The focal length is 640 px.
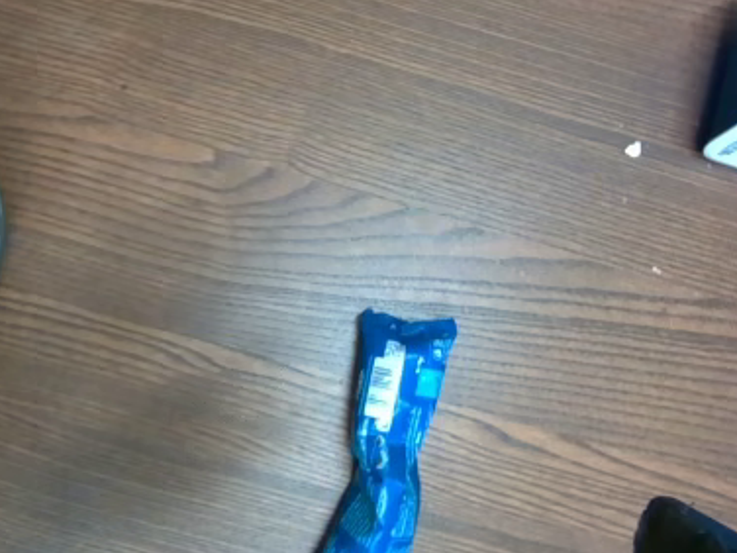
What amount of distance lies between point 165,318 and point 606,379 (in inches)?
11.74

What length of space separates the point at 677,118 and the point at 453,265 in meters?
0.194

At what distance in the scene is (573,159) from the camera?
0.461 meters

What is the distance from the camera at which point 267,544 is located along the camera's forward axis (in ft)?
1.294

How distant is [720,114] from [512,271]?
0.584 feet

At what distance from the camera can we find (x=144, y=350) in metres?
0.390

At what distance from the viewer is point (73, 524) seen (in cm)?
37.1

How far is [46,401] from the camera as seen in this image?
0.375m

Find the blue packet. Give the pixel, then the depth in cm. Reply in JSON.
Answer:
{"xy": [387, 461], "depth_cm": 38.0}

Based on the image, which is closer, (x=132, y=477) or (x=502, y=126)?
(x=132, y=477)

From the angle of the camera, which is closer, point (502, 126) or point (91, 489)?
point (91, 489)

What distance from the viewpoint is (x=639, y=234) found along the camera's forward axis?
46.5 centimetres

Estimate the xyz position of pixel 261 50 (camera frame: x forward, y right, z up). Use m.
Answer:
(0.424, -0.072, 0.150)

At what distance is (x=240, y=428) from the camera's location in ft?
1.305

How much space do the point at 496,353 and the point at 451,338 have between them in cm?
4.5

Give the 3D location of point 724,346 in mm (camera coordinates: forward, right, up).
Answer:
(470, 244, -49)

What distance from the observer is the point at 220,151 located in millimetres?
412

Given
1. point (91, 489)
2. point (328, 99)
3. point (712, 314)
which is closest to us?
point (91, 489)
